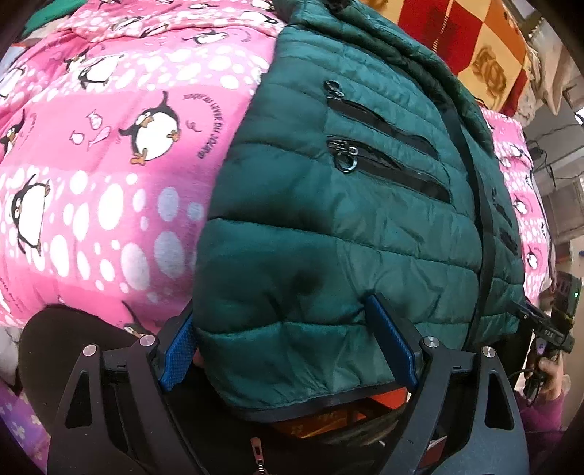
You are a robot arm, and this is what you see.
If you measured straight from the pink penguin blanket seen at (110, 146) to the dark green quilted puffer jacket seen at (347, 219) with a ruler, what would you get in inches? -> 6.0 inches
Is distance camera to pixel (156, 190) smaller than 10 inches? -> Yes
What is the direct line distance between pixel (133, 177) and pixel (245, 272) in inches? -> 3.4 inches
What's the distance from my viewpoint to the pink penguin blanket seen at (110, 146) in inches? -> 4.0 inches
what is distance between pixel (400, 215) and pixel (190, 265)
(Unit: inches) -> 4.8 inches
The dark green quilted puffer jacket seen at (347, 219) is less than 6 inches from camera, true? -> Yes
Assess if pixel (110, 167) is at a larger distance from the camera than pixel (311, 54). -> No
